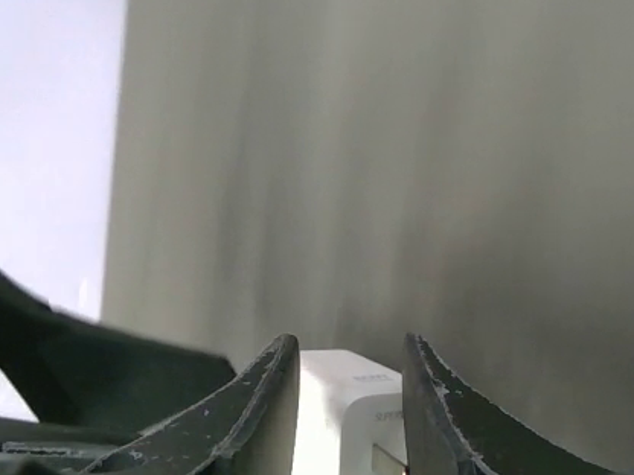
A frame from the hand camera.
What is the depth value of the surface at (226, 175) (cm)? 30.7cm or so.
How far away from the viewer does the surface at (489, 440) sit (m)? Approximately 0.080m.
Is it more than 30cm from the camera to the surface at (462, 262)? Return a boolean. False
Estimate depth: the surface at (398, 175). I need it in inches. Roughly 7.4in.
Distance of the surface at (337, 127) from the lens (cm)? 21.8cm.
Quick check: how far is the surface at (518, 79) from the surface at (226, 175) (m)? They're about 0.187m apart.
